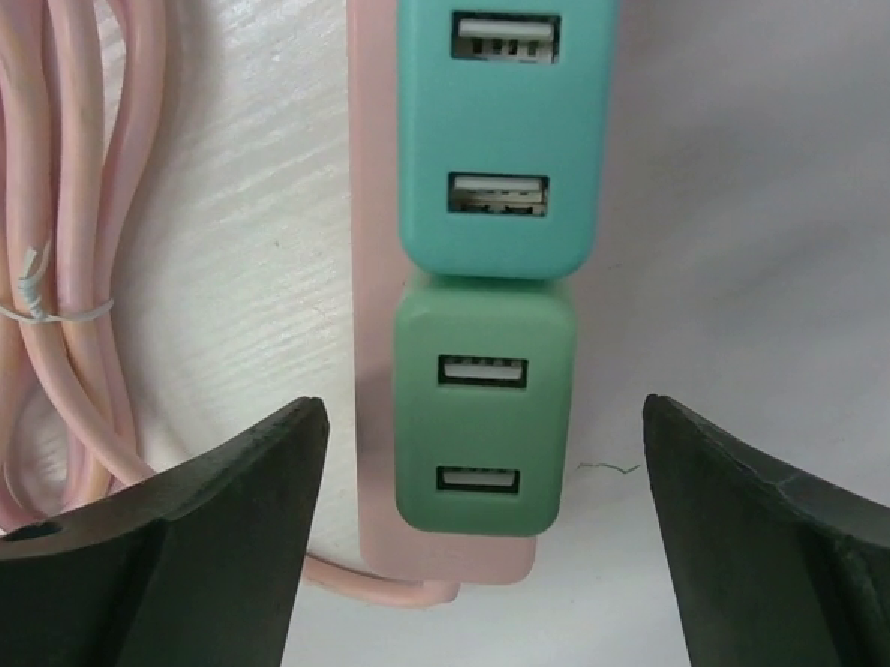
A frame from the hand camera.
<question>If this scene were split into depth-ordered layers for compositing, would the layer for the end green plug seen at (x=483, y=424) sit above the layer for the strip seen at (x=373, y=424)?</question>
<answer>Yes.</answer>
<question>Picture a shutter sliding down over the image from the top. Which gets covered first: the teal plug seen at (x=501, y=116) or the end green plug seen at (x=483, y=424)?</question>
<answer>The teal plug.</answer>
<question>With only the camera's flash as light, would the teal plug seen at (x=501, y=116) receive more flash light than the strip seen at (x=373, y=424)?</question>
<answer>Yes.</answer>
